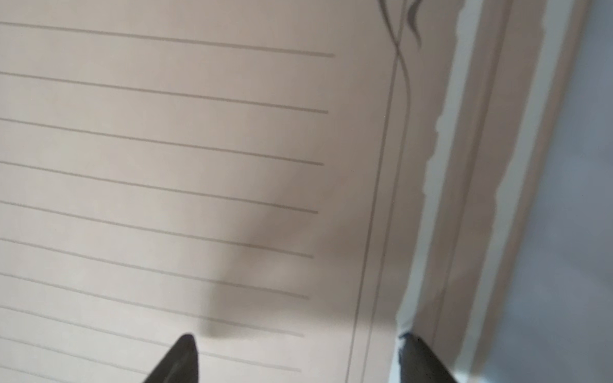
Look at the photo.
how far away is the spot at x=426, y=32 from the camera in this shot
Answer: 71 mm
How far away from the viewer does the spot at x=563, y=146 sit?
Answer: 77 mm
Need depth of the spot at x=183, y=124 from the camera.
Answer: 85 mm
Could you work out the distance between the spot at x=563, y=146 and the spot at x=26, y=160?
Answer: 136 mm
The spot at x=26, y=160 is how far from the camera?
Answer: 95 mm
